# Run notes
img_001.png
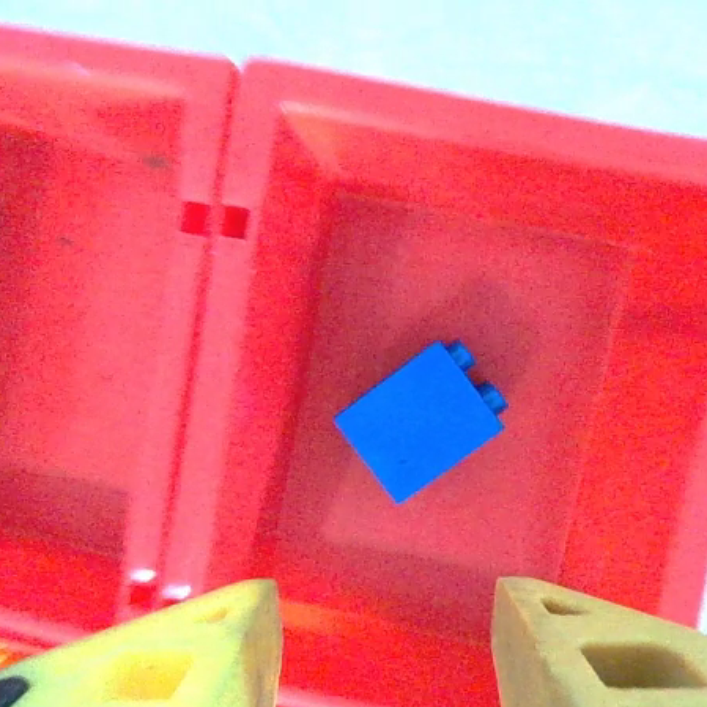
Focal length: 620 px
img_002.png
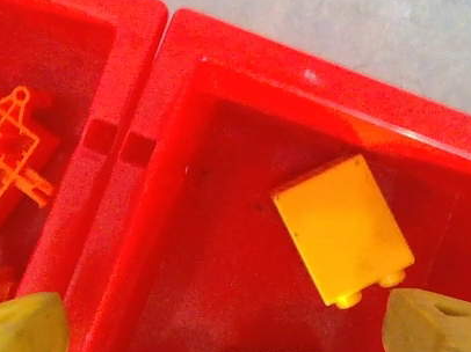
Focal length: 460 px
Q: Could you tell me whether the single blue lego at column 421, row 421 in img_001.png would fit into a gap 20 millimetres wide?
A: no
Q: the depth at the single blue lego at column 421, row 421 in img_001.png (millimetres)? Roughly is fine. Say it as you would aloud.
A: one hundred seventy-seven millimetres
